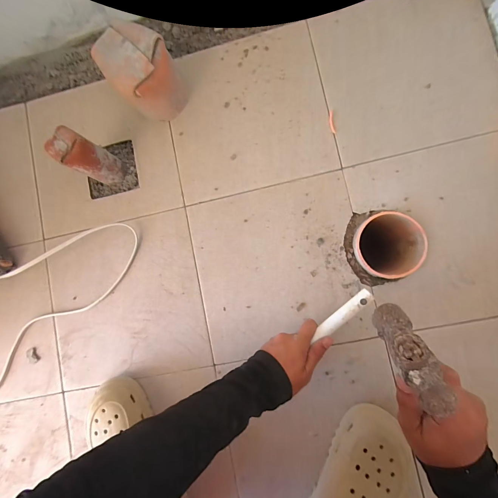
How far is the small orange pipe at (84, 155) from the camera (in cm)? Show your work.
Opposite edges: (50, 137), (122, 179)
True span ~ 14.8 cm
Apparent span = sqrt((122 - 50)**2 + (179 - 137)**2) = 83 px
Focal length ~ 280 px
Distance from the camera = focal length * true span / apparent span = 280 * 14.8 / 83 = 49.9 cm
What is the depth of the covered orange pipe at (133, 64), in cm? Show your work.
Opposite edges: (106, 29), (183, 109)
True span ~ 19.7 cm
Apparent span = sqrt((183 - 106)**2 + (109 - 29)**2) = 111 px
Distance from the camera = focal length * true span / apparent span = 280 * 19.7 / 111 = 49.7 cm
